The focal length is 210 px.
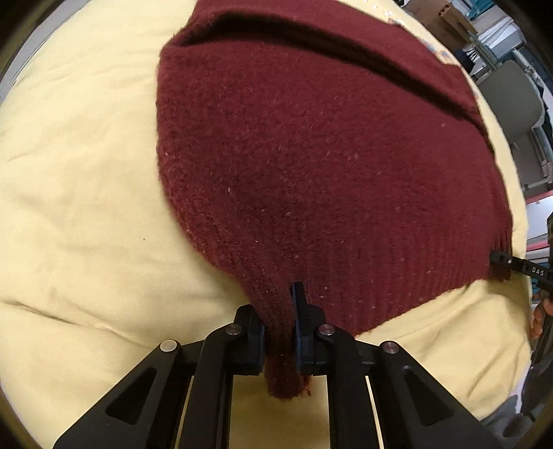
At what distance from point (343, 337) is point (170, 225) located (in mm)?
123

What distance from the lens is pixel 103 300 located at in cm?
11.3

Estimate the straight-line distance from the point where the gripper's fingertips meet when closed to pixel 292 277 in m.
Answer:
0.015

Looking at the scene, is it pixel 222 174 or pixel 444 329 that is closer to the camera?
pixel 222 174

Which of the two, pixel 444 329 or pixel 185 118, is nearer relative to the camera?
pixel 185 118

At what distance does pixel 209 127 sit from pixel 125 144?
7.2 centimetres

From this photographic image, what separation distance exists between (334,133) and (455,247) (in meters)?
0.177

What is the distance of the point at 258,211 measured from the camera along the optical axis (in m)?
0.141

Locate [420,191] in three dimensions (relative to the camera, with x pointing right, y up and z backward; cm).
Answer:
(13.6, 4.4, -17.4)

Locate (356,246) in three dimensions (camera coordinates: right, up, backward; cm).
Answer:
(5.7, -0.7, -15.2)

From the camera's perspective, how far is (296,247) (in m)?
0.143

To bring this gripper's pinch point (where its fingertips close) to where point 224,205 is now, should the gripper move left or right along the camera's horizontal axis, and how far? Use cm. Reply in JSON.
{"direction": "left", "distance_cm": 3.5}

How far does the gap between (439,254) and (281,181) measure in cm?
16.9

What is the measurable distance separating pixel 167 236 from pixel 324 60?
24.0cm

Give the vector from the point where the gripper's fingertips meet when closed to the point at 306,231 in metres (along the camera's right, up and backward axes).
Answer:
(0.018, 0.038, -0.015)

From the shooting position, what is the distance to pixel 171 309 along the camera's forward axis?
12.6 centimetres

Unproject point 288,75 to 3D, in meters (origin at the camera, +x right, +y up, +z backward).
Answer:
(0.008, 0.153, -0.163)

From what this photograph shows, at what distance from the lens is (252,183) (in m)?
0.141

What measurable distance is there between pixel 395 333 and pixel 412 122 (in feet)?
0.768

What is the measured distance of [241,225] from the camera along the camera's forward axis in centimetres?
13.4

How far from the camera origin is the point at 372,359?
0.067 m

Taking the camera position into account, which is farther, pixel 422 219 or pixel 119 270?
pixel 422 219

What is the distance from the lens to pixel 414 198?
171mm

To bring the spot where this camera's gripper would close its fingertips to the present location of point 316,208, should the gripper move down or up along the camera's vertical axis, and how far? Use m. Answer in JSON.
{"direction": "up", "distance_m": 0.055}

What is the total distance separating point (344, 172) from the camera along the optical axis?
15.7 cm
